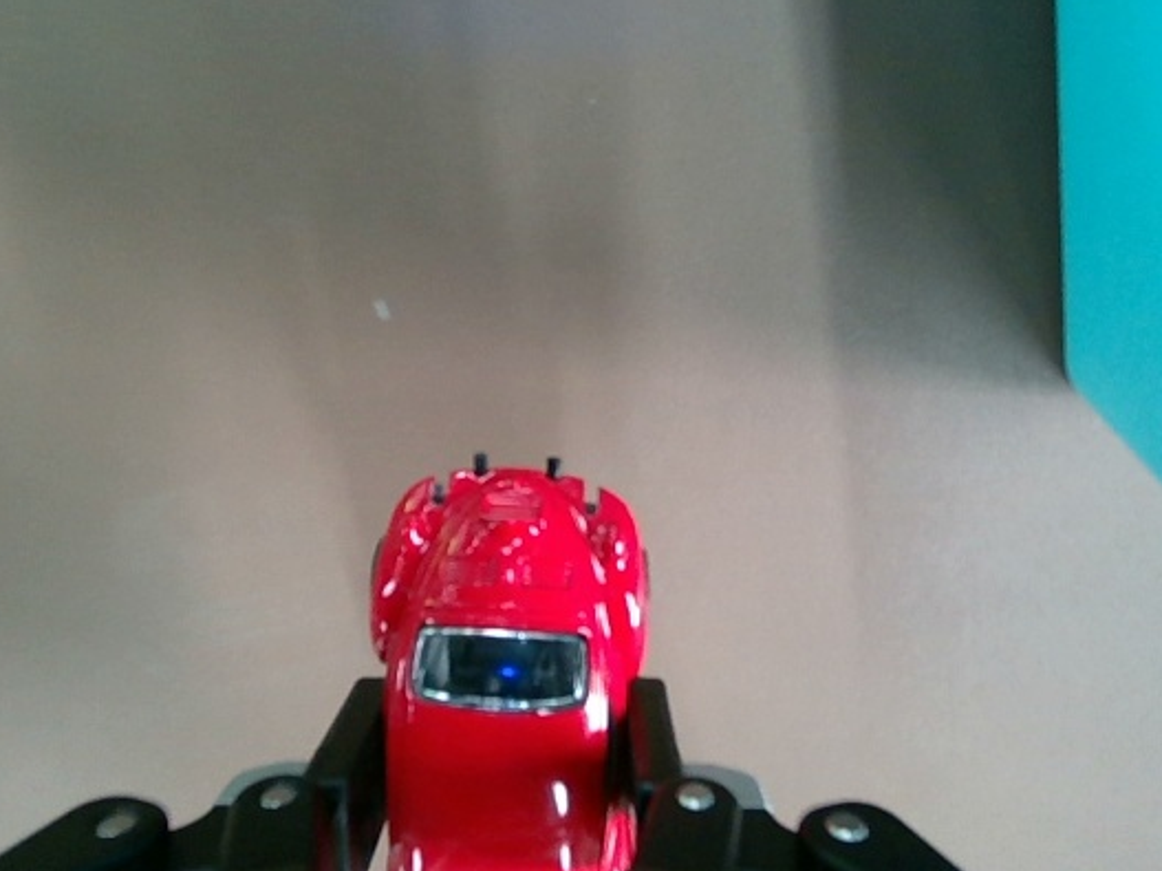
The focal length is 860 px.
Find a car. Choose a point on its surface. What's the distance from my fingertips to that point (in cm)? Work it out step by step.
Where the fingertips would meet: at (513, 728), depth ≈ 16.4 cm
Car: at (508, 618), depth ≈ 13.0 cm
Ahead = object depth − fingertip depth = 13.0 − 16.4 = -3.4 cm
Right of the fingertips ≈ 0.1 cm
Down from the fingertips ≈ -2.9 cm
Total distance = √(ahead² + right² + down²) = √((-3.4)² + 0.1² + (-2.9)²) = 4.5 cm
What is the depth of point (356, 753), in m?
0.132
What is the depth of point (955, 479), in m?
0.204
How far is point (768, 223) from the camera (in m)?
0.192
